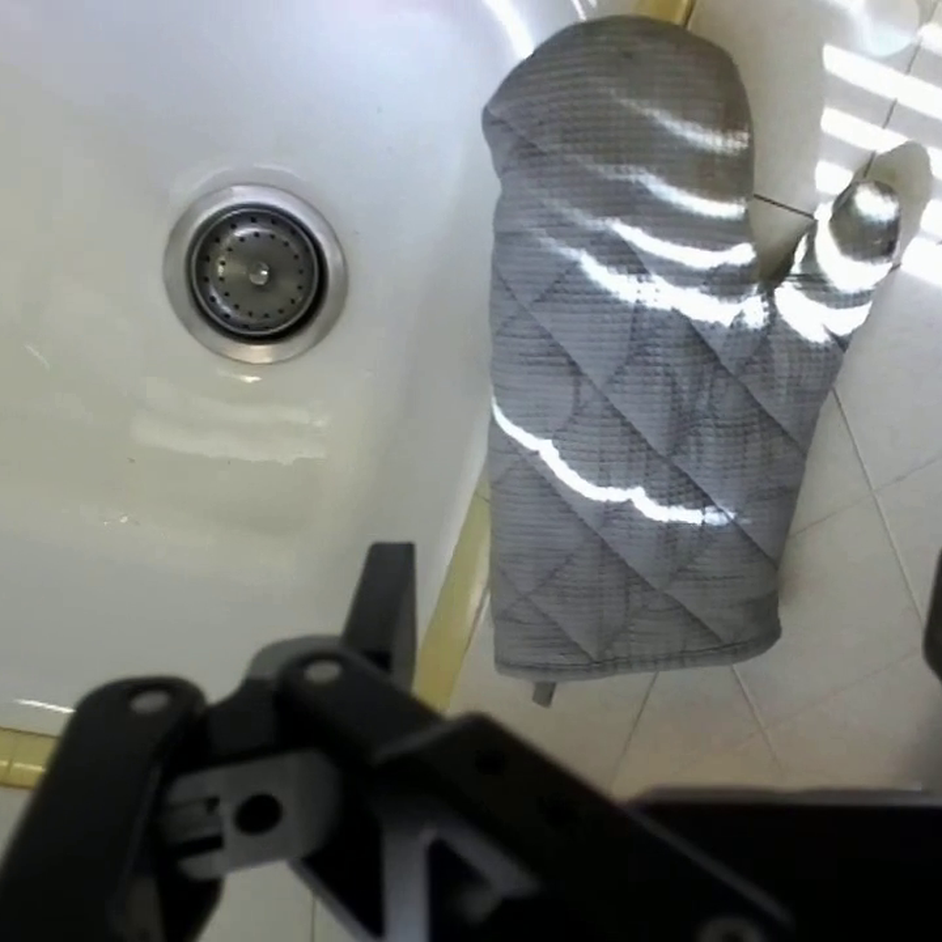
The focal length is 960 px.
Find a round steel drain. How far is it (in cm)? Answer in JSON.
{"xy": [257, 276], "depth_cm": 61.6}
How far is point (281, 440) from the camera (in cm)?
65.2
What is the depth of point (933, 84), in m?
0.446
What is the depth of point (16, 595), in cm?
61.4
